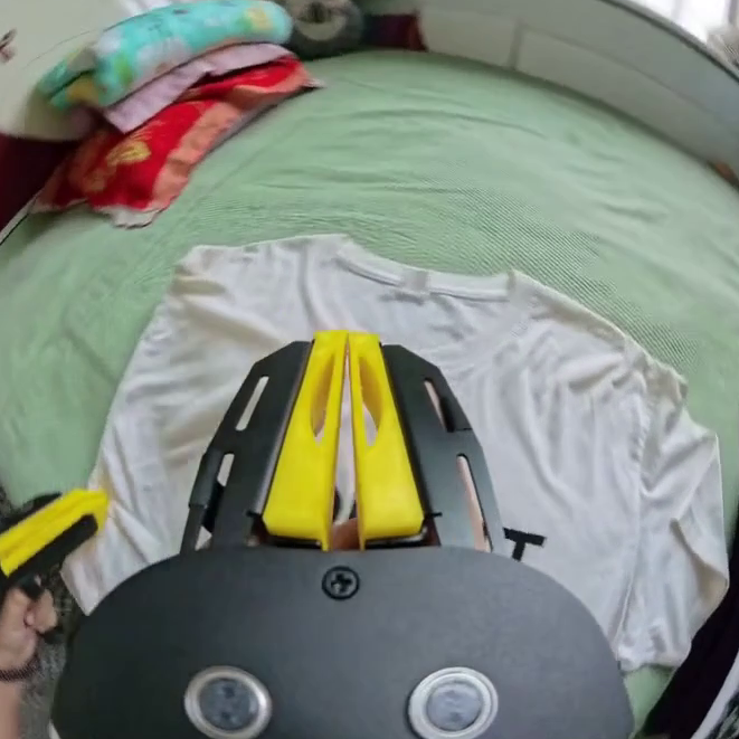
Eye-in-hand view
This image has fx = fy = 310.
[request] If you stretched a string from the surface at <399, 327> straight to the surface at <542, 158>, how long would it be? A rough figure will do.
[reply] approximately 47 centimeters
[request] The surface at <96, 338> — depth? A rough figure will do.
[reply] approximately 28 centimeters
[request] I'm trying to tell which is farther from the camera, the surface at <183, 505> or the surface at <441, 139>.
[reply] the surface at <441, 139>
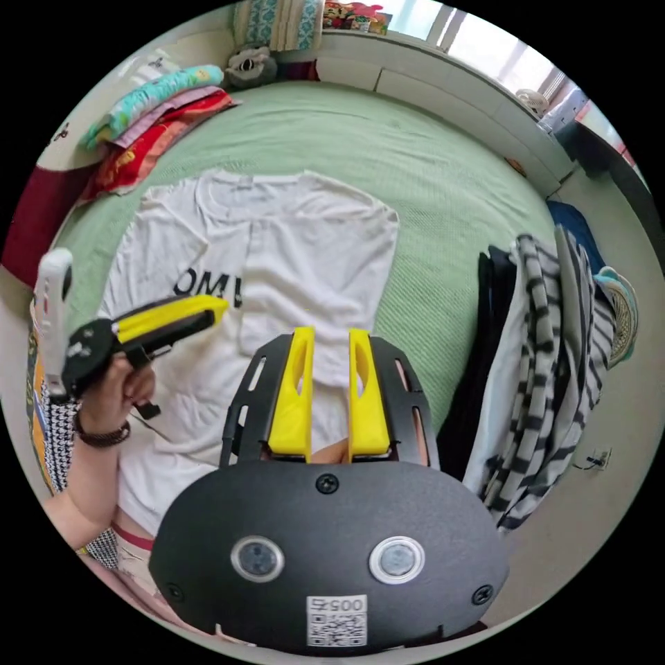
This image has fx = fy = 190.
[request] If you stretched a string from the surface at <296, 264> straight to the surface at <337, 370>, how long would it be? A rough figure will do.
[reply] approximately 15 centimeters
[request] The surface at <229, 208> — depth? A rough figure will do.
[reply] approximately 25 centimeters
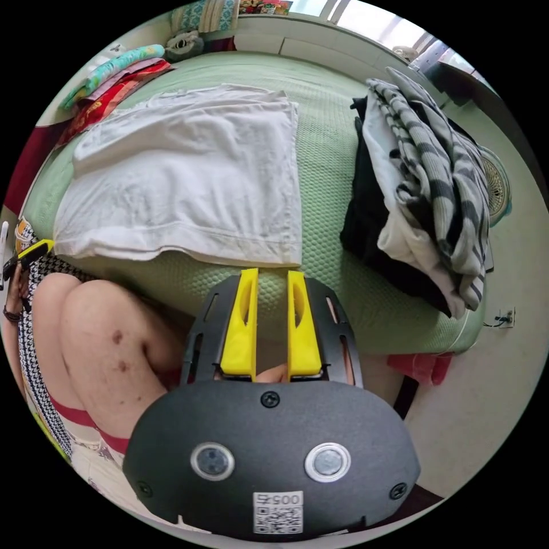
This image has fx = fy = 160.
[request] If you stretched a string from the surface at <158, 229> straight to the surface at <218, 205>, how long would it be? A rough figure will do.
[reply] approximately 8 centimeters
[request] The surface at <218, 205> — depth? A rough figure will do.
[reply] approximately 17 centimeters
